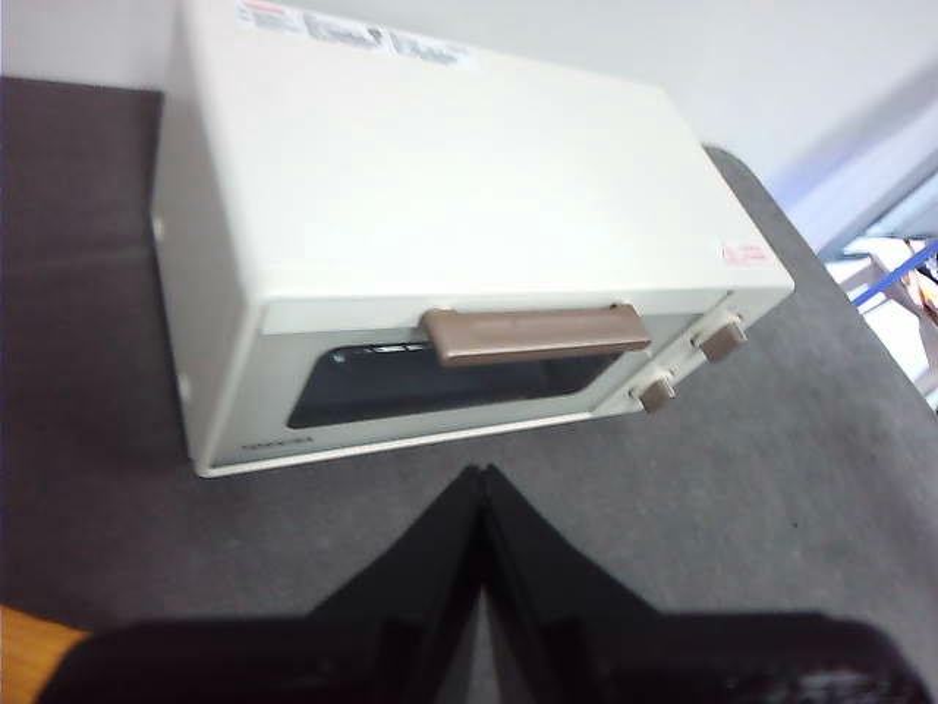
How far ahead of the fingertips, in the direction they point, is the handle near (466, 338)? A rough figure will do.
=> Approx. 7 inches.
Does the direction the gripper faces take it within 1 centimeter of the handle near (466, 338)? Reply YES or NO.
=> NO.
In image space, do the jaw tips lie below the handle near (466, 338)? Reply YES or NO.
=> YES.
